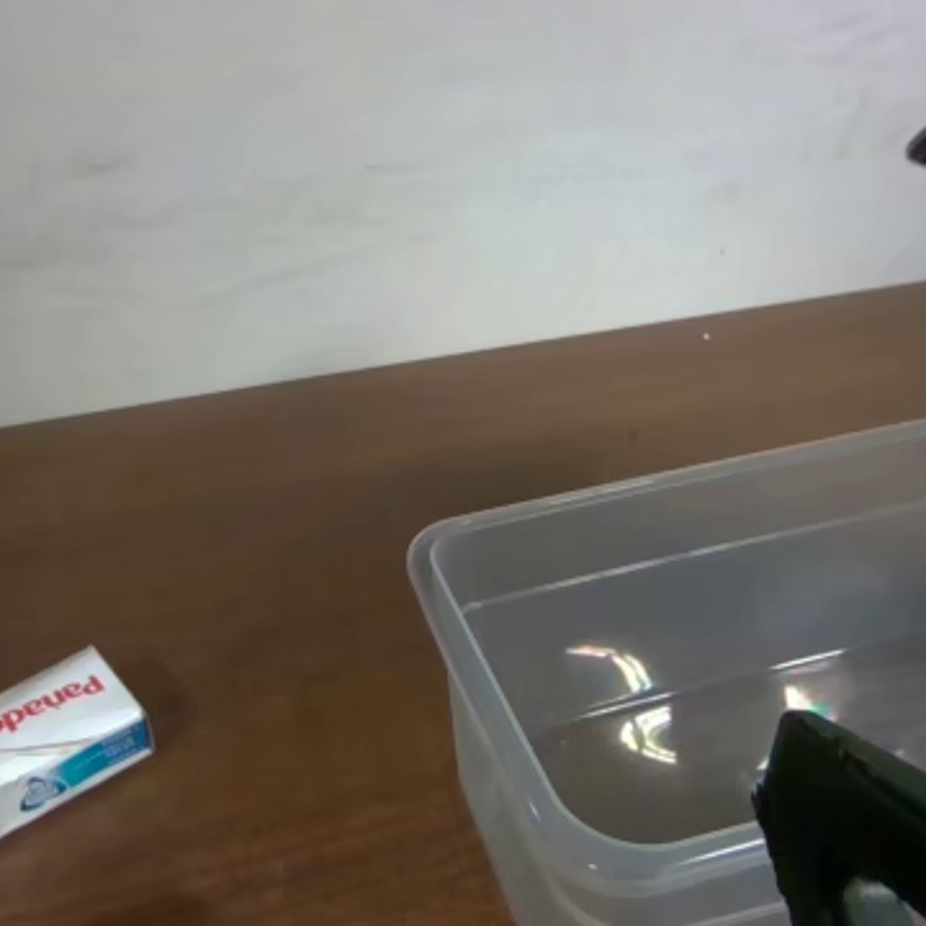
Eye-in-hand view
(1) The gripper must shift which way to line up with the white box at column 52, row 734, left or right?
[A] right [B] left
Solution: [B] left
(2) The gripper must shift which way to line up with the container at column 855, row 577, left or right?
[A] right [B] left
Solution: [A] right
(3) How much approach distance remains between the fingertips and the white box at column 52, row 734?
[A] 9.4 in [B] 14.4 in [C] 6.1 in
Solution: [C] 6.1 in
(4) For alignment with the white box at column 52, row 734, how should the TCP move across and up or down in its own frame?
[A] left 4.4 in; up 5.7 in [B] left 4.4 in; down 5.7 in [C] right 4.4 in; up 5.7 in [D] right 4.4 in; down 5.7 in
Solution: [B] left 4.4 in; down 5.7 in
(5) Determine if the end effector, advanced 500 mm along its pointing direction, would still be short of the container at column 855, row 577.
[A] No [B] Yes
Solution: [A] No
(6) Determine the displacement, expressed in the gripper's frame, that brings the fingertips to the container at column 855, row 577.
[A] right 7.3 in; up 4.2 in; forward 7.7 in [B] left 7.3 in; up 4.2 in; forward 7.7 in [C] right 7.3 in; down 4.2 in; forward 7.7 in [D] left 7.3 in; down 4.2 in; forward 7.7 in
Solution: [C] right 7.3 in; down 4.2 in; forward 7.7 in
